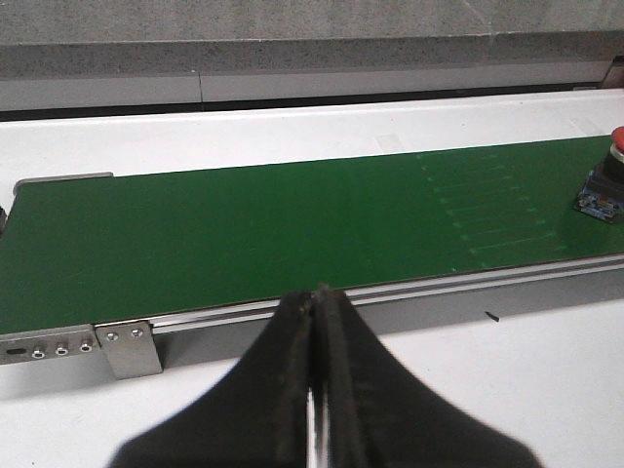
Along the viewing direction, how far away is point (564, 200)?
Estimated at 42.4 centimetres.

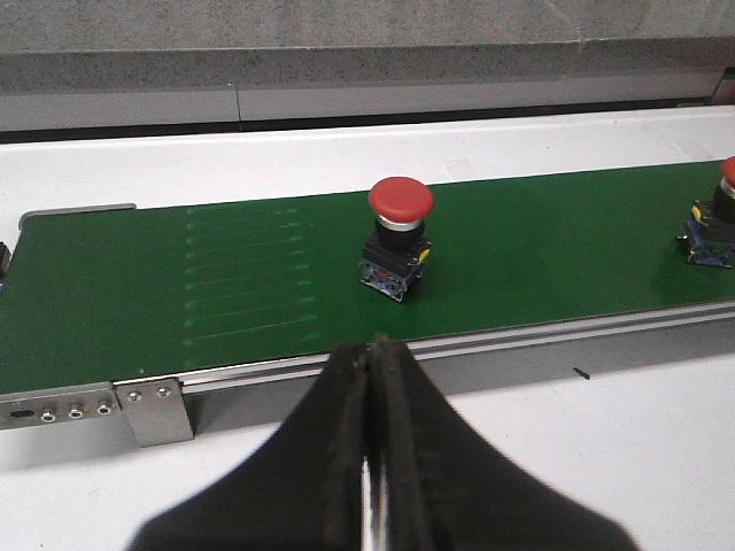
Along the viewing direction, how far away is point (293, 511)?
Estimated at 6.2 centimetres.

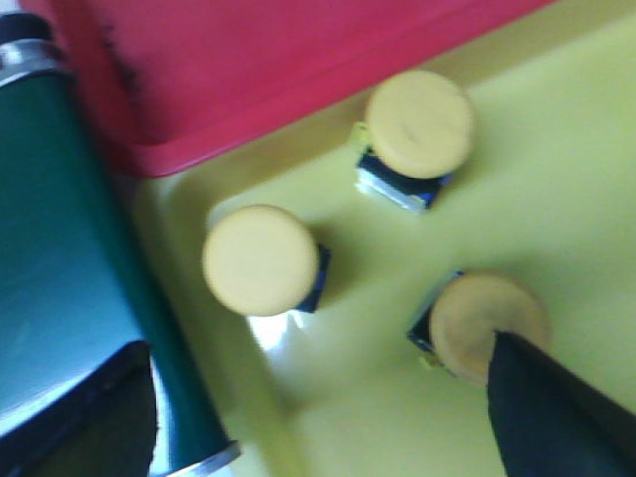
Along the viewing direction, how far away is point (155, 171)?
Estimated at 24.4 centimetres.

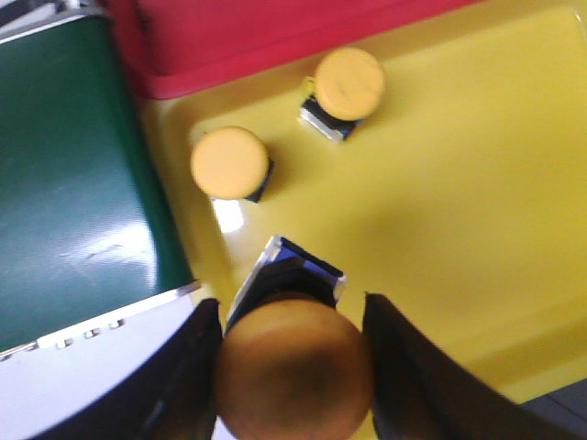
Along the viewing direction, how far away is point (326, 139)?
Estimated at 30.8 centimetres.

